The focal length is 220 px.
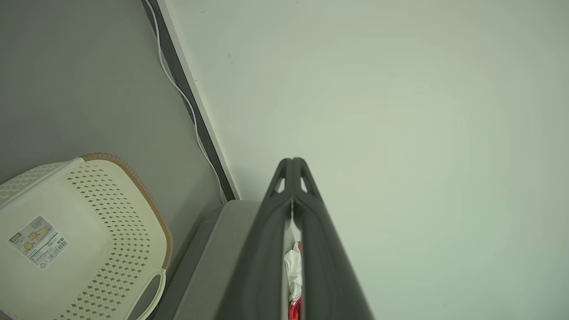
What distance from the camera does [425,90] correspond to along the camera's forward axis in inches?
20.09

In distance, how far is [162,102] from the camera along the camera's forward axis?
0.57m

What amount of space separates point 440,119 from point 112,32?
77.8 cm

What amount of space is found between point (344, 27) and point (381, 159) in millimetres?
385

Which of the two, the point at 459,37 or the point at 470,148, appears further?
the point at 470,148

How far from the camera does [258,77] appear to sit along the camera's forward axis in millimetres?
572

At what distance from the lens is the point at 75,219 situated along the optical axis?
36.4 centimetres

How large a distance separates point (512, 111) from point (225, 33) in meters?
0.72

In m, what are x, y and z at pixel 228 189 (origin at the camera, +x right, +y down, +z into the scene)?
(-0.220, 0.140, 0.862)

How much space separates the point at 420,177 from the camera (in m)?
0.67

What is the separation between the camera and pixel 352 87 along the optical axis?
1.783 feet

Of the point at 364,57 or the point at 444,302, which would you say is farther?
the point at 444,302

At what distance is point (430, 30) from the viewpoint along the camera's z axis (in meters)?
0.44

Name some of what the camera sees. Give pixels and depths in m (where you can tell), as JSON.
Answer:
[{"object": "clothing", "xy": [293, 267]}, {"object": "basket", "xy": [133, 178], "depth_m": 0.335}, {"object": "seat", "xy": [213, 248], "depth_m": 0.582}]

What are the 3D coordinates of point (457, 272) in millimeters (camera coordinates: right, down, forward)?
(737, 504, 895)

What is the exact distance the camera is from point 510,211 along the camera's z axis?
0.67 meters

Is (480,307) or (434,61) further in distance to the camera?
(480,307)

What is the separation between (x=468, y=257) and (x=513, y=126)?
59.2 cm
